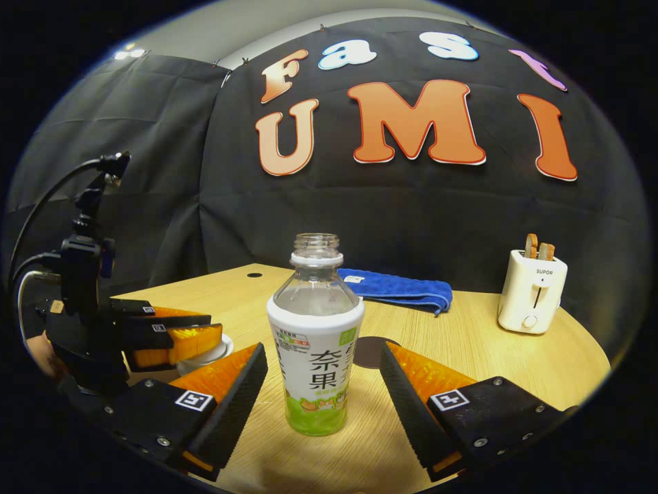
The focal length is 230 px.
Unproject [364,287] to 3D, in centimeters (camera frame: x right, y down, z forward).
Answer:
(9.2, 11.7, 54.1)

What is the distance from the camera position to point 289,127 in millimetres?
632

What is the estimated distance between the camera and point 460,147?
41.2 cm

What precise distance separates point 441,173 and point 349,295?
495mm

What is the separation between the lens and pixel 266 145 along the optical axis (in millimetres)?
688

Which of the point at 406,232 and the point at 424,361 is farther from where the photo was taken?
the point at 406,232

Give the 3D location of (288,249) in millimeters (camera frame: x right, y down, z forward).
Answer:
(-139, 9, 740)

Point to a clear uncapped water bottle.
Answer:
(316,343)

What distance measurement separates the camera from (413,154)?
477 millimetres

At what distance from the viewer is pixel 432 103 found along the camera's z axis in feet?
1.353

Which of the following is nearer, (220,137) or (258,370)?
(258,370)

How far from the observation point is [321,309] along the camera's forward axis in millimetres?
104

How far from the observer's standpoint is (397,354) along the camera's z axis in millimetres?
124

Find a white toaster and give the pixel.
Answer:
[528,291]

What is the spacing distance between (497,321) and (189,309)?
71.5 centimetres

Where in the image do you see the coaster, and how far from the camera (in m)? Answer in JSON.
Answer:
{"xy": [372, 351], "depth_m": 0.312}

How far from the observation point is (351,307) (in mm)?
110

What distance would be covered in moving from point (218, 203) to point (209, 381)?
0.894 m

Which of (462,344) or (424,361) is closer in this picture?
(424,361)

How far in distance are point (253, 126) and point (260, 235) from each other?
49.3 cm

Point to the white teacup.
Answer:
(210,355)
